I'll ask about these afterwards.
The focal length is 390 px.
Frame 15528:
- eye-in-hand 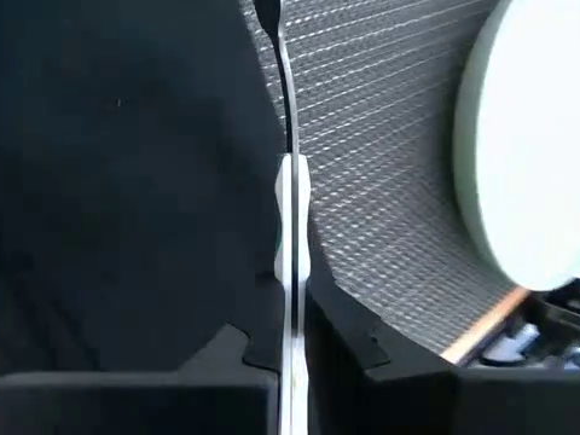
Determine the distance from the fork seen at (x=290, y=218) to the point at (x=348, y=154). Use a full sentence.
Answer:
Measured in 3D, the distance from the fork seen at (x=290, y=218) to the point at (x=348, y=154) is 4.1 inches.
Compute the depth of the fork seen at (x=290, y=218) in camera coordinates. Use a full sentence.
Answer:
In camera coordinates, the fork seen at (x=290, y=218) has a depth of 4.1 inches.
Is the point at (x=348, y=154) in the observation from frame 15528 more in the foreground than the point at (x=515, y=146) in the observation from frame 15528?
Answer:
Yes.
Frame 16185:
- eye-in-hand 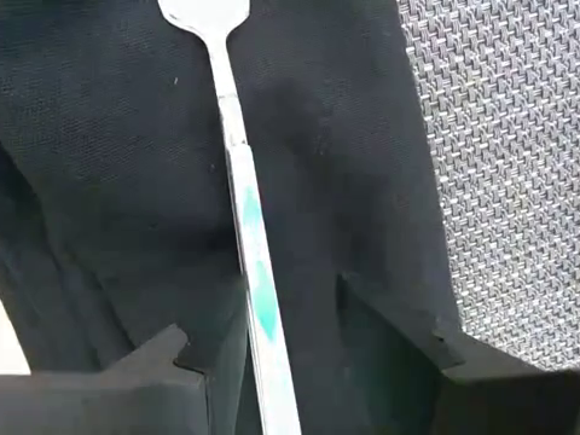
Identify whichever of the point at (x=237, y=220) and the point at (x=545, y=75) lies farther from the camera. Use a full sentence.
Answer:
In this photo, of the point at (x=237, y=220) and the point at (x=545, y=75), the more distant one is the point at (x=545, y=75).
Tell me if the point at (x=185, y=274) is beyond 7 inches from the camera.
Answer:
No.
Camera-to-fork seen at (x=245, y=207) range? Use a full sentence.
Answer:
The image puts the fork seen at (x=245, y=207) at a depth of 4.5 inches.
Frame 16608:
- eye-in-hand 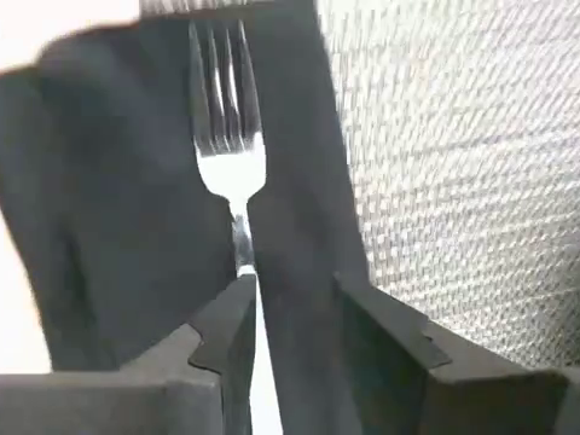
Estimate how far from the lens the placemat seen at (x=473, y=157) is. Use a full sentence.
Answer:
The placemat seen at (x=473, y=157) is at a depth of 6.9 inches.
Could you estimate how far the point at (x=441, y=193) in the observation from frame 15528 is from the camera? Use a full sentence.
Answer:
The distance between the lens and the point at (x=441, y=193) in the observation from frame 15528 is 9.6 inches.
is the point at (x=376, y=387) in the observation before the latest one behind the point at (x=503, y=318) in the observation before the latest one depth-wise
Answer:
No.
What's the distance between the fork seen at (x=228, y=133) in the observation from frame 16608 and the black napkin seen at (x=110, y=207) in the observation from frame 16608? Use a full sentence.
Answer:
The fork seen at (x=228, y=133) in the observation from frame 16608 and the black napkin seen at (x=110, y=207) in the observation from frame 16608 sit about 2.0 inches from each other.
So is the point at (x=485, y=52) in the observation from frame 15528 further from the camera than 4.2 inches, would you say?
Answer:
Yes.
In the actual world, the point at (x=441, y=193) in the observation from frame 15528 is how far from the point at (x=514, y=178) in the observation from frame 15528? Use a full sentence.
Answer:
The straight-line distance between the point at (x=441, y=193) in the observation from frame 15528 and the point at (x=514, y=178) in the observation from frame 15528 is 2.5 inches.
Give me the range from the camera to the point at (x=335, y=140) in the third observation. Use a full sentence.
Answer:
From the lens, the point at (x=335, y=140) in the third observation is about 6.2 inches away.
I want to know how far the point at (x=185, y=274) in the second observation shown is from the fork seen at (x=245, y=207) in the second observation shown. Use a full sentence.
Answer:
Measured point to point, the point at (x=185, y=274) in the second observation shown and the fork seen at (x=245, y=207) in the second observation shown are 1.1 inches apart.
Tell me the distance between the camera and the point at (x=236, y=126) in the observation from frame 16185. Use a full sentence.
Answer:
The image puts the point at (x=236, y=126) in the observation from frame 16185 at a depth of 4.4 inches.
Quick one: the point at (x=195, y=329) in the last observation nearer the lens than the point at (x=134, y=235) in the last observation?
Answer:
Yes.
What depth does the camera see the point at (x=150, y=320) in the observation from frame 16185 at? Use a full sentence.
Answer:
The distance from the camera to the point at (x=150, y=320) in the observation from frame 16185 is 4.8 inches.
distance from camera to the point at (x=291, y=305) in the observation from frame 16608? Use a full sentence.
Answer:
The camera depth at the point at (x=291, y=305) in the observation from frame 16608 is 6.3 inches.
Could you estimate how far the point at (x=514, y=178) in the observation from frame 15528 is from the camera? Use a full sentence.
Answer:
By my estimate, the point at (x=514, y=178) in the observation from frame 15528 is 10.6 inches from the camera.
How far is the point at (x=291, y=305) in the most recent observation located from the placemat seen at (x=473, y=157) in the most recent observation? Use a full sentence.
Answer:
The Euclidean distance from the point at (x=291, y=305) in the most recent observation to the placemat seen at (x=473, y=157) in the most recent observation measures 4.0 inches.
